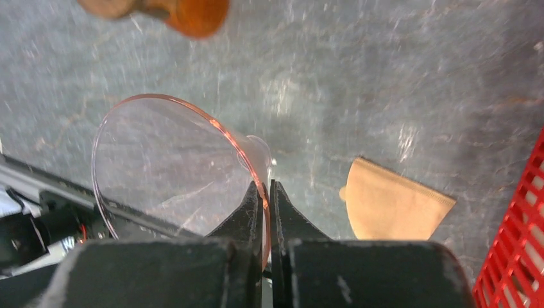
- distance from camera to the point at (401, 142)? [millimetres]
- 307 mm from the camera.
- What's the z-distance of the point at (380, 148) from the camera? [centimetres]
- Roughly 31.6 cm.
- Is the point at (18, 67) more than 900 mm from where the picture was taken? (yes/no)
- no
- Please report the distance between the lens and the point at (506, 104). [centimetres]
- Around 26.6 cm.
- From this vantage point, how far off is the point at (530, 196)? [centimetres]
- The camera is 23.7 cm from the point at (530, 196).
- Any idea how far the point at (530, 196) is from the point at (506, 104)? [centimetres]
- Around 8.9 cm.
